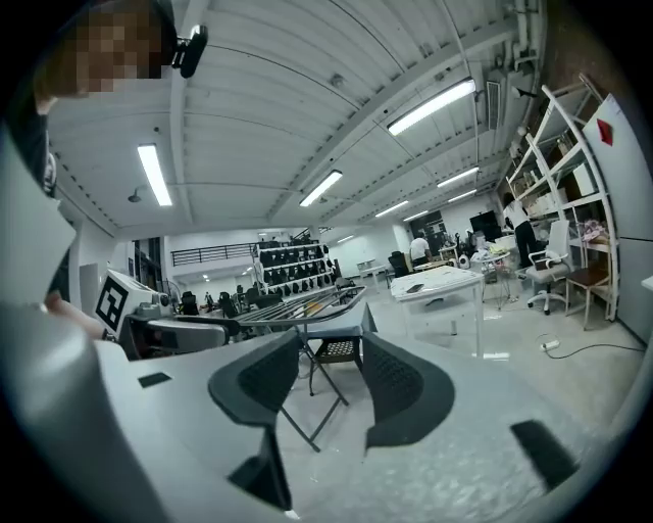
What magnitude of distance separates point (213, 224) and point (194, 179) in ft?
5.141

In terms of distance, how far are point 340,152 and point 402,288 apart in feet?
7.928

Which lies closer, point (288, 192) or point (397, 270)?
point (288, 192)

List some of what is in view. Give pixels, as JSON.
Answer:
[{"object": "rack", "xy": [307, 305]}]

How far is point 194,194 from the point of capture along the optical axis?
2166mm

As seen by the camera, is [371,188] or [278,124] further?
[371,188]

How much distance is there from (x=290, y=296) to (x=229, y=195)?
2585 mm

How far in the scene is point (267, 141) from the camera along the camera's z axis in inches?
68.93

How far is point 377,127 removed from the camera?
1878mm

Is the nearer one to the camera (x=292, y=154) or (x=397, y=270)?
(x=292, y=154)

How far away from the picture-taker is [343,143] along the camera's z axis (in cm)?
191.4

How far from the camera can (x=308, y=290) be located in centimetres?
389.0

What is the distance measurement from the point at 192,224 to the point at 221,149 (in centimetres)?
224.4

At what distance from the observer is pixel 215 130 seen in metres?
1.264

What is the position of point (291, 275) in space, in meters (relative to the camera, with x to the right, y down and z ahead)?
(-0.932, 0.473, 3.694)

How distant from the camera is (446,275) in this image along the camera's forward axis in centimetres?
107.6

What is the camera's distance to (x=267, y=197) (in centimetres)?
318.9

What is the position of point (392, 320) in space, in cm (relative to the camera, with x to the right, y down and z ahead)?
(107.6, 109.4, 239.5)
